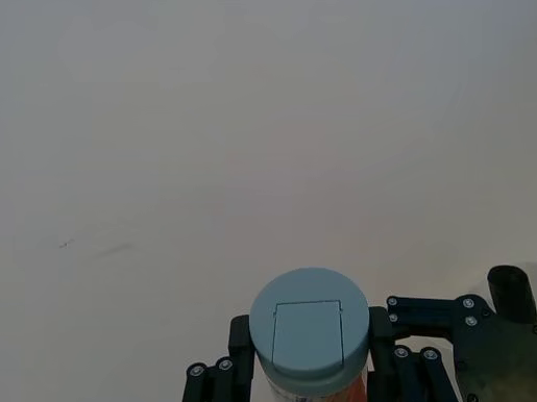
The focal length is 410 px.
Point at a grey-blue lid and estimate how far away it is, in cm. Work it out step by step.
Location: (309, 328)
Edges: (309, 268), (309, 396)
Size in pixels = 396 − 268 = 128 px
True size ≈ 5.4 cm
Depth = focal length × true size / size in pixels = 410 × 5.4 / 128 = 17.3 cm
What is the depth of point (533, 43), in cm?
62.1
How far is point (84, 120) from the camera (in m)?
0.362
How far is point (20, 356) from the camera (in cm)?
34.6
